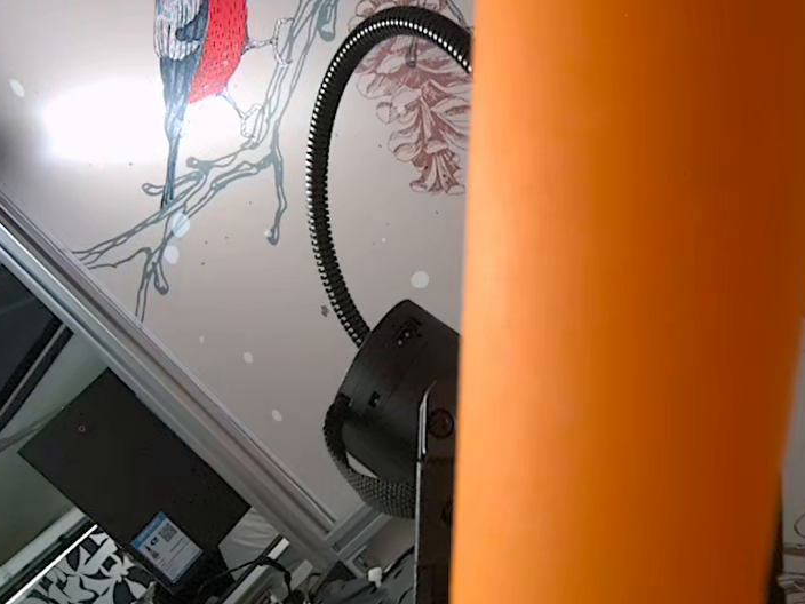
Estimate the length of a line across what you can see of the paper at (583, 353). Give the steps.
True size ≈ 2.6 cm
Opposite edges: (462, 348), (796, 362)
Size in the image = √((796 − 462)² + (362 − 348)²) = 334 px
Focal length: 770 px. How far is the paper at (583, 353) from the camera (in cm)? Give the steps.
Distance = focal length × true size / size in the image = 770 × 2.6 / 334 = 6.0 cm
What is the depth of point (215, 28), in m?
0.677
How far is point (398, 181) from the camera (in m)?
0.696
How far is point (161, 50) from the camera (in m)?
0.690
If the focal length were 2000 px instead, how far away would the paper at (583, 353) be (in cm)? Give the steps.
Distance = focal length × true size / size in the image = 2000 × 2.6 / 334 = 15.6 cm
